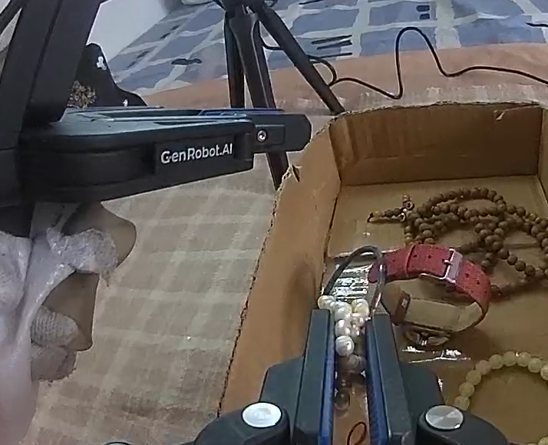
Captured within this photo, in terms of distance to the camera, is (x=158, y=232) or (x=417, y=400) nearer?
(x=417, y=400)

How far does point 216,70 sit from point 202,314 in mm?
474

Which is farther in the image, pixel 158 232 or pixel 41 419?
pixel 158 232

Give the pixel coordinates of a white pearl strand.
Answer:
(346, 321)

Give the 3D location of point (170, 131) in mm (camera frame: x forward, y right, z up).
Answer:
(142, -32, 28)

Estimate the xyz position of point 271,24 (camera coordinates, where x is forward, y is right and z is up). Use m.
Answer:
(0.384, -0.006, 0.171)

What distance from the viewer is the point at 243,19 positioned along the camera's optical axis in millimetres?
366

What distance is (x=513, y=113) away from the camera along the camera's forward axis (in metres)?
0.291

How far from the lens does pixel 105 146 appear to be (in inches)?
5.04

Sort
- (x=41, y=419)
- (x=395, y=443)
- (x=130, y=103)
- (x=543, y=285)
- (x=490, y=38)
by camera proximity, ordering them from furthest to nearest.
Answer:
(x=490, y=38) → (x=130, y=103) → (x=41, y=419) → (x=543, y=285) → (x=395, y=443)

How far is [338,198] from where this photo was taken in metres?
0.356

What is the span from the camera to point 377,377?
3.63 inches

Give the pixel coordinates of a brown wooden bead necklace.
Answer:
(500, 232)

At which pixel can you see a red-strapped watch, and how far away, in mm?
[438,271], 211 mm

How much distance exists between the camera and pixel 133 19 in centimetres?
109.9

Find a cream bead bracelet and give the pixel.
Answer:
[523,397]

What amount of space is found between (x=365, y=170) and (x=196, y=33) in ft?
2.363

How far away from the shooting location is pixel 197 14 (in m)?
1.085

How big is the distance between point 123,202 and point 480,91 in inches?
14.82

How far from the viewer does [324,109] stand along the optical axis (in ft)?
1.616

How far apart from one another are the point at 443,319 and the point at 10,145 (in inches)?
8.63

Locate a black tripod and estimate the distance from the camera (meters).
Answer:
[249,32], 0.368 meters
